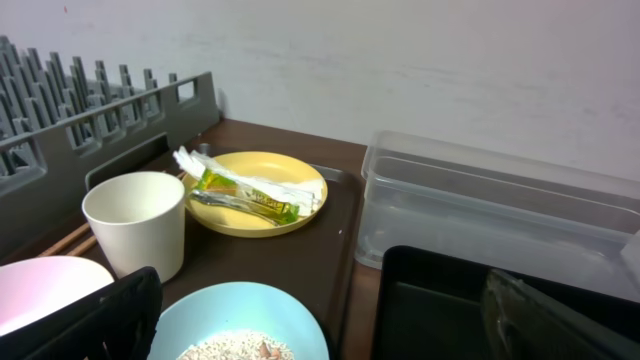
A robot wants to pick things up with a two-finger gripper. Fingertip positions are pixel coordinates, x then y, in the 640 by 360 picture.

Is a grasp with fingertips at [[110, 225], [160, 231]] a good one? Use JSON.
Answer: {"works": false, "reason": "too_narrow"}

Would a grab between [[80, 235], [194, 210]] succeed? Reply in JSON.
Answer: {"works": true}

